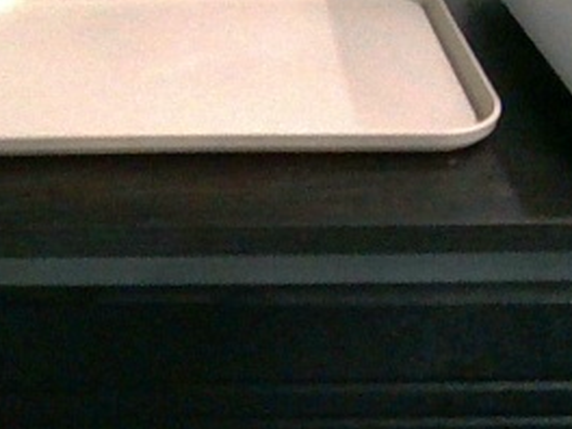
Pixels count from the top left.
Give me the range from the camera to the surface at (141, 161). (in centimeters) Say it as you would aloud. forty centimetres
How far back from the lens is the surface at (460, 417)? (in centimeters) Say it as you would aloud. forty-one centimetres
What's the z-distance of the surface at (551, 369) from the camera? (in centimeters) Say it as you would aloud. thirty-nine centimetres
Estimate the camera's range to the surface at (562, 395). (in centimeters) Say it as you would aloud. forty centimetres
